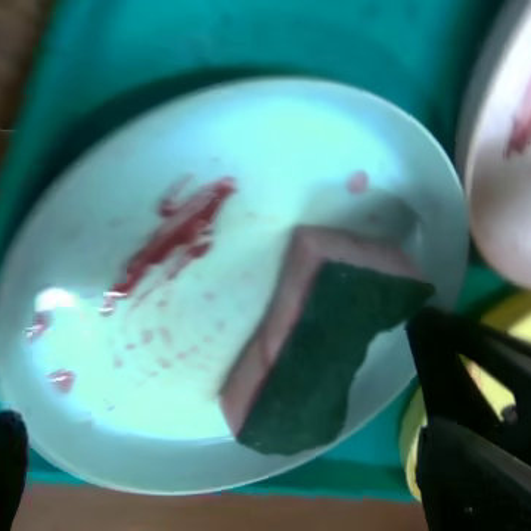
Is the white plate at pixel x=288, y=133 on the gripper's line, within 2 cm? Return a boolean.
false
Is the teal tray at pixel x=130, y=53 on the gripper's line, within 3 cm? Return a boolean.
false
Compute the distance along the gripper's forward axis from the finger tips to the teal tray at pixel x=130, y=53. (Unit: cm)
8.3 cm
